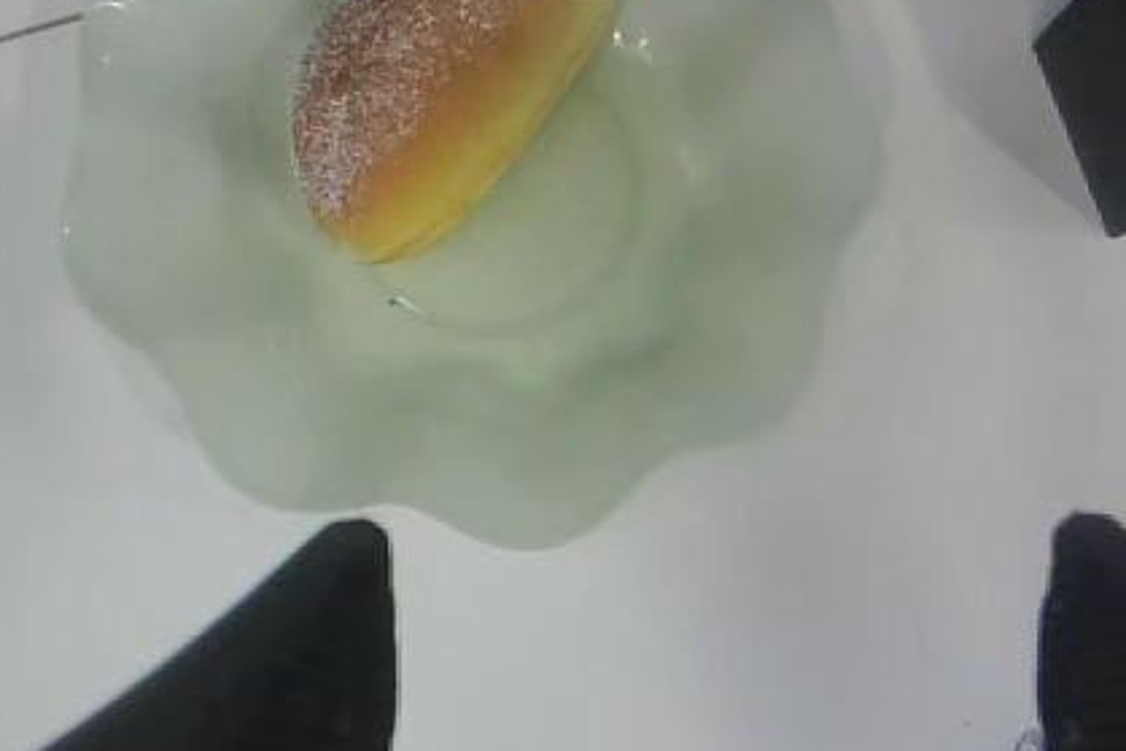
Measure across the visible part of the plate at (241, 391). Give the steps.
Real span ≈ 21.7 cm
Opposite edges: (80, 100), (871, 202)
Apparent span = sqrt((871 - 80)^2 + (202 - 100)^2) = 798 px
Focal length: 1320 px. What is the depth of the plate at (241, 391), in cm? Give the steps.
Distance = focal length * real span / apparent span = 1320 * 21.7 / 798 = 35.9 cm
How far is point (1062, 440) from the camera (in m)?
0.417
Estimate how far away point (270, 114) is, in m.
0.403
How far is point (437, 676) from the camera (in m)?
0.385
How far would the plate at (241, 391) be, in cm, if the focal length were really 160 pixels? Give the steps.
Distance = focal length * real span / apparent span = 160 * 21.7 / 798 = 4.4 cm
